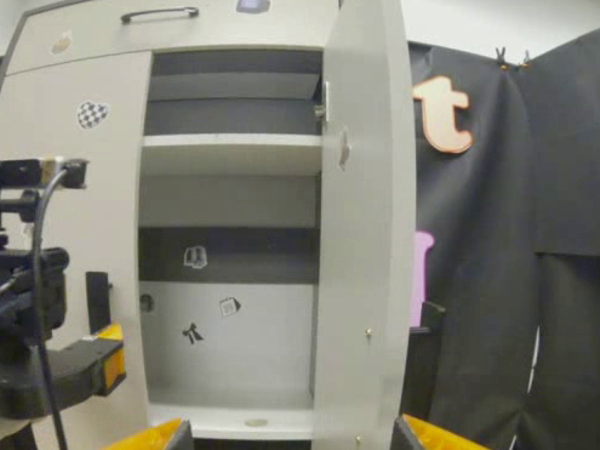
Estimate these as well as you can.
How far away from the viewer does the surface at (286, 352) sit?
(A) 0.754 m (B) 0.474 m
A
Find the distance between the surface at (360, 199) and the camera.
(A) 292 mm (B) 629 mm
A
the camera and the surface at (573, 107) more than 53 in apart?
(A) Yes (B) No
B
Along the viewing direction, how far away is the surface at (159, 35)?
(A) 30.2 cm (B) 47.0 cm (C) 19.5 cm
B
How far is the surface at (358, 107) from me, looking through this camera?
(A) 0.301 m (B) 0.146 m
A
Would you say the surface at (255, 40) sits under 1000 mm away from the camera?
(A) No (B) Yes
B
